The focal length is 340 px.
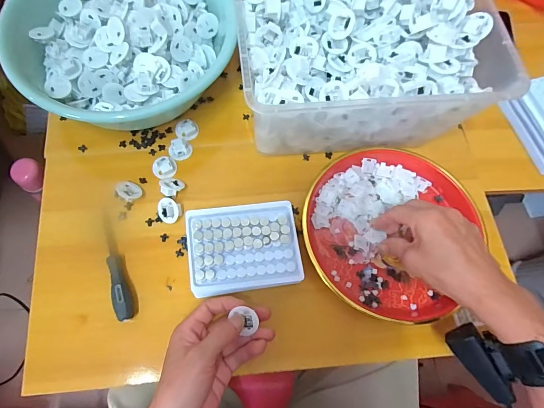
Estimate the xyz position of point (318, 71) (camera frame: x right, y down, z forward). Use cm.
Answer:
(5.3, -15.7, 42.1)

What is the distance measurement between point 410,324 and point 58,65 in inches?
21.46

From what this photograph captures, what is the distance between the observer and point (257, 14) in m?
0.41

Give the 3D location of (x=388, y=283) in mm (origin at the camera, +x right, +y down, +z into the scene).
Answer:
(139, 97, 442)

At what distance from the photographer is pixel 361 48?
16.91 inches

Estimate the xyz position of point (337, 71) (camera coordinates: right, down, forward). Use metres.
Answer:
(0.075, -0.158, 0.425)

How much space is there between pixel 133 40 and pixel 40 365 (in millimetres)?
396

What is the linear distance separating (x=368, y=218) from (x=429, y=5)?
25.7 centimetres

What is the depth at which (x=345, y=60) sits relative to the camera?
0.43m

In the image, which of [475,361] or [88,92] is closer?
[475,361]

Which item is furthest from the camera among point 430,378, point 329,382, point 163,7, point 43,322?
point 430,378

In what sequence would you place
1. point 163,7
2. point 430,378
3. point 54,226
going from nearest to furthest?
point 54,226 → point 163,7 → point 430,378

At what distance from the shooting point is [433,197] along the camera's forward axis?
488 mm

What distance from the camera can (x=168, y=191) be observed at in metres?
0.43

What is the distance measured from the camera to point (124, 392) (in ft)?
1.34

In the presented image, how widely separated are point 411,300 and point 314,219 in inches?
5.84

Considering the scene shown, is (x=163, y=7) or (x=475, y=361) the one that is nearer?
(x=475, y=361)

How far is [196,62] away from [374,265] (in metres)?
0.35

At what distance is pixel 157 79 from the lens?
423 mm

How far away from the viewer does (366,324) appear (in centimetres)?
41.8

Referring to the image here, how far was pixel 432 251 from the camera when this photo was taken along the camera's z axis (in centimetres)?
37.1

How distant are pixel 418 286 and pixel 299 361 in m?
0.17

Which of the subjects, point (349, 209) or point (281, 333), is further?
point (349, 209)
